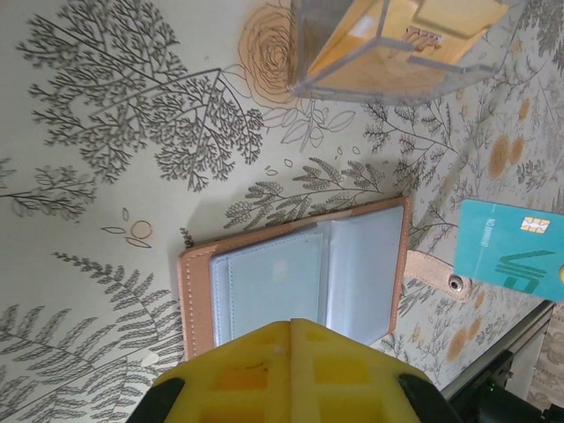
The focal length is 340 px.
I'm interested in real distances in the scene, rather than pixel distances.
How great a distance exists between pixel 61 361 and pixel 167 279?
4.6 centimetres

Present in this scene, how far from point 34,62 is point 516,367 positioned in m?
0.721

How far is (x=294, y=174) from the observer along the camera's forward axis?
0.168m

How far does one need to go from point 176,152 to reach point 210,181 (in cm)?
1.8

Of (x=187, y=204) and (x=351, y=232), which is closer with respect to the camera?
(x=187, y=204)

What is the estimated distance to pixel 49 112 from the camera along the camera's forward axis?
102 millimetres

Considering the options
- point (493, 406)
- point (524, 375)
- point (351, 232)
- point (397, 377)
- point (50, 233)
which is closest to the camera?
point (397, 377)

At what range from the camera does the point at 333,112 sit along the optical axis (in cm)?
17.3

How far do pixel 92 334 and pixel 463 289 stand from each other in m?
0.207

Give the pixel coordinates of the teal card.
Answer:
(510, 263)

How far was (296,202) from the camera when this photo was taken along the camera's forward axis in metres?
0.174

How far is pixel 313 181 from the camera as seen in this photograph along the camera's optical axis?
0.177 m

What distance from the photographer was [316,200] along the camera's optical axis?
0.596 ft

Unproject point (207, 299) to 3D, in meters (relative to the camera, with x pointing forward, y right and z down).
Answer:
(0.146, -0.033, 0.037)

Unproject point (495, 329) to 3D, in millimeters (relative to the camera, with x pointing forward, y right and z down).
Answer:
(448, 278, 154)

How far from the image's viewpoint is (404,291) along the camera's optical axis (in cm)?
26.6

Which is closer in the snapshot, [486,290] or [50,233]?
[50,233]

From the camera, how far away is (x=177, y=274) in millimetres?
143
